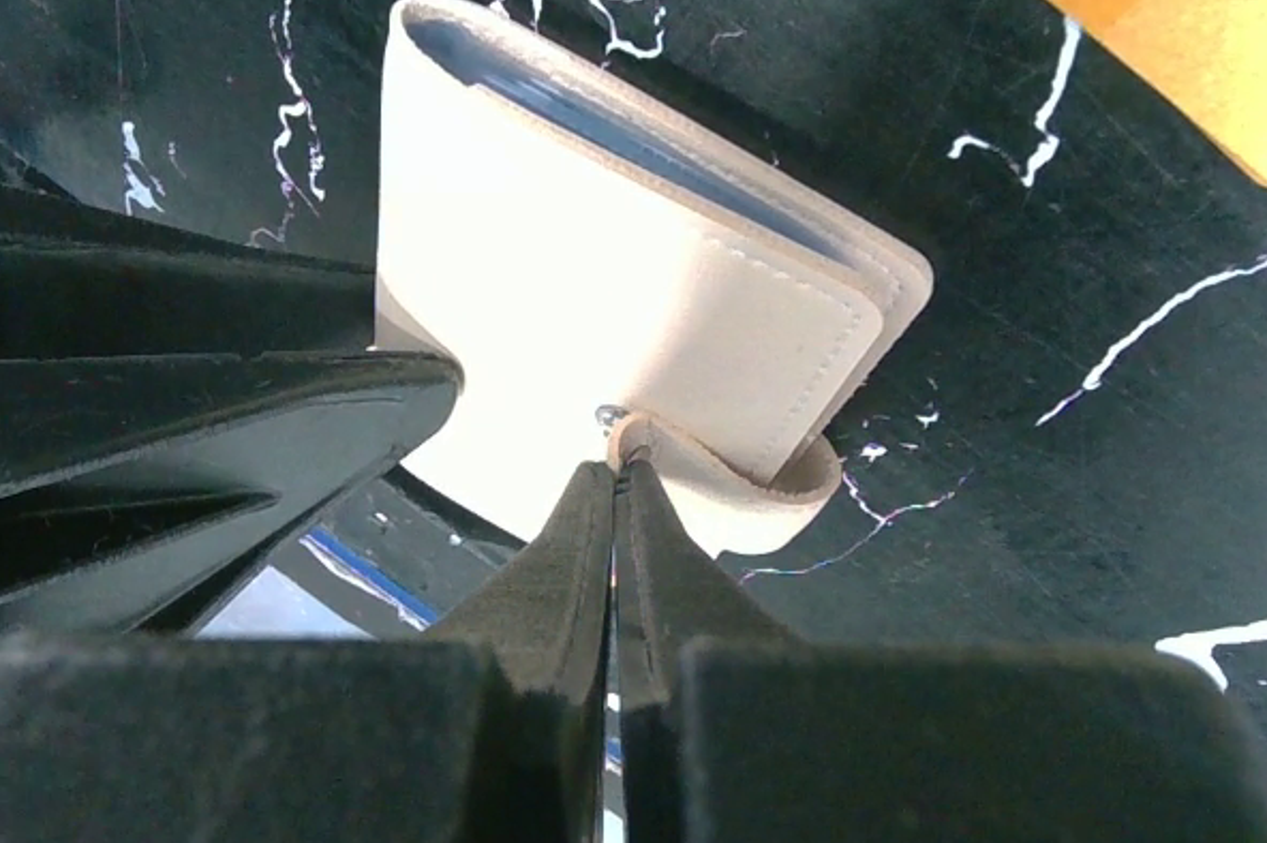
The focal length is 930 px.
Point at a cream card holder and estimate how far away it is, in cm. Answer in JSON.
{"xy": [640, 283], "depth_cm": 12.9}
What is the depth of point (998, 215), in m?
0.110
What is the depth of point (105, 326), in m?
0.152
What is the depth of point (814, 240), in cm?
11.8
